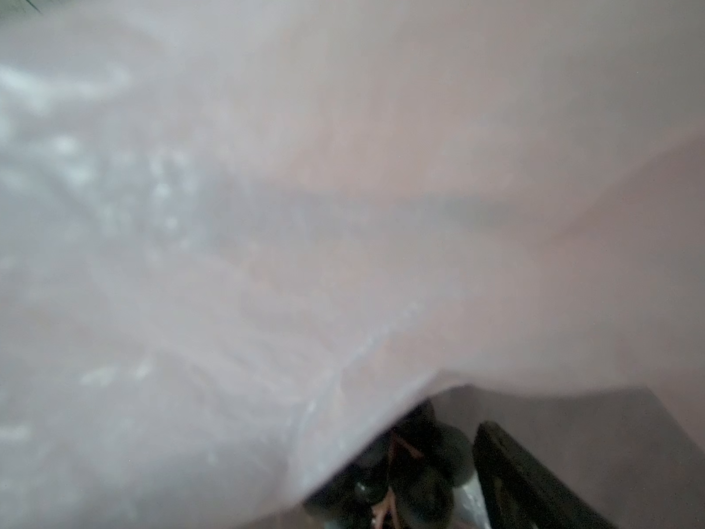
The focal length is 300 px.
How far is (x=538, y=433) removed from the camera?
5.28 inches

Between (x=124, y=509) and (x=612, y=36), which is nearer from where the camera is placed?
(x=124, y=509)

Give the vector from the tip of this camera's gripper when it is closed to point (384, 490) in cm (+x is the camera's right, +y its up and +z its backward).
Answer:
(1.5, -2.2, -0.7)

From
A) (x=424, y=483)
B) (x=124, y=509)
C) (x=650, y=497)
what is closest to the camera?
(x=124, y=509)

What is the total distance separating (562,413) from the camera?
134 millimetres

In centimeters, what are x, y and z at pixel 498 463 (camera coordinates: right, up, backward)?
(3.9, -5.1, -8.2)

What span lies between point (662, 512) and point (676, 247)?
10.5 cm

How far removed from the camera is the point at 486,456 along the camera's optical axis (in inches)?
3.51

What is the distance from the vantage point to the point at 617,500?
0.12 meters

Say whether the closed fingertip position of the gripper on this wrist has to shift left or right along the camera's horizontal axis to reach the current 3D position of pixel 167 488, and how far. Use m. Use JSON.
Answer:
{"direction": "left", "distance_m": 0.042}

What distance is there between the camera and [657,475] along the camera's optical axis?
0.399 ft

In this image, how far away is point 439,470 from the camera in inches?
4.06

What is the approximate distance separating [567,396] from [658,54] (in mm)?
187

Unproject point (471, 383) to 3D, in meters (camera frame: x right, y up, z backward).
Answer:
(0.058, -0.054, -0.146)

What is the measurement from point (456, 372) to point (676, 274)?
0.11 m

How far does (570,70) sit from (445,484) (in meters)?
0.22

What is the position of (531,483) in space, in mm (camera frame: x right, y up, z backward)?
(40, -46, -68)

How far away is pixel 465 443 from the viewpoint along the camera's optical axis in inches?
4.26

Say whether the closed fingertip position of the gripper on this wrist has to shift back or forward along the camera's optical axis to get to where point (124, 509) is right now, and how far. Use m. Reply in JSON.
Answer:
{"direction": "back", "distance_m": 0.035}

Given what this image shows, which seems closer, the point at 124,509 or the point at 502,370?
the point at 124,509

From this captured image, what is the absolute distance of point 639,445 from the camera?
0.12 m

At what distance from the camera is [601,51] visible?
0.18 metres

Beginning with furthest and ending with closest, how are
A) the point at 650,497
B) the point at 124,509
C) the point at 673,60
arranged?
the point at 673,60 > the point at 650,497 > the point at 124,509

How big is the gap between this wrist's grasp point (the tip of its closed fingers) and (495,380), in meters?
0.09

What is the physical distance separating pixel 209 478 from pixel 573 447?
0.18 m

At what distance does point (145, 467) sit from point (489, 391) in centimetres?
19.3

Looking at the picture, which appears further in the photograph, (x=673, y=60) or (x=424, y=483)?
(x=673, y=60)
